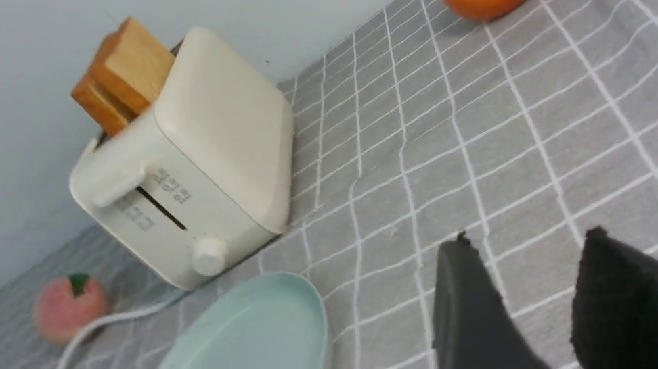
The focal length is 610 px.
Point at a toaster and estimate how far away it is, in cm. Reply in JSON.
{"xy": [181, 184], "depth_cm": 50.2}
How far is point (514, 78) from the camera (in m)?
0.477
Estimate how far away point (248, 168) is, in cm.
53.4
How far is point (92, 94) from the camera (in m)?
0.519
